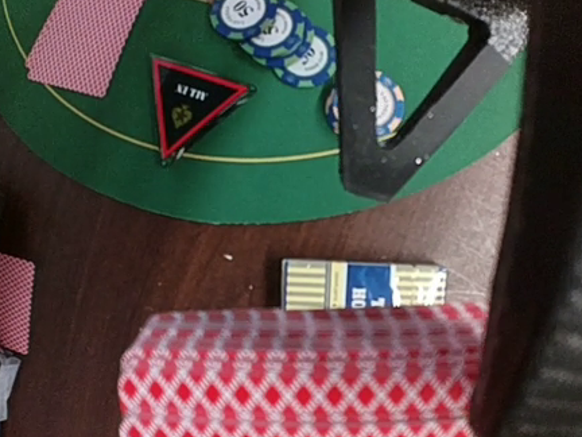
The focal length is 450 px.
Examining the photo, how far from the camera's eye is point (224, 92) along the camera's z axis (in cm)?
24.7

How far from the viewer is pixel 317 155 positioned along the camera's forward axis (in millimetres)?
257

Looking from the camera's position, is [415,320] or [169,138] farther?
[169,138]

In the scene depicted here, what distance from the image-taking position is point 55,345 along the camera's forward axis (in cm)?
26.3

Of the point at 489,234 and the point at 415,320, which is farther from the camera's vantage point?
the point at 489,234

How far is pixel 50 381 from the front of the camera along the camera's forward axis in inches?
10.36

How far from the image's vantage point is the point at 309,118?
25.7cm

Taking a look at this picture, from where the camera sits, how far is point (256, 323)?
0.204ft

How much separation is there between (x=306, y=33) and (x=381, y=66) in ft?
0.160

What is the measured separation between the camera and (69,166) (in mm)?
260

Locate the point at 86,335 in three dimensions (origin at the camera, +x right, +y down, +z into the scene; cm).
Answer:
(-13.1, 7.1, 26.2)

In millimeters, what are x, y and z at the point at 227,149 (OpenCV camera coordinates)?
(-37, -40, 258)

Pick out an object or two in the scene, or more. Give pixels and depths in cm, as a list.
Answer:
- red triangle token (191,101): 24.7 cm

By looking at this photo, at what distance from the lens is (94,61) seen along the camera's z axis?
258mm

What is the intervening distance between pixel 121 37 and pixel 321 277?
0.191 metres

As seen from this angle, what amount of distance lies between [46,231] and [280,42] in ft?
0.603

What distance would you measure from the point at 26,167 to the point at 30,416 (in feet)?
0.552
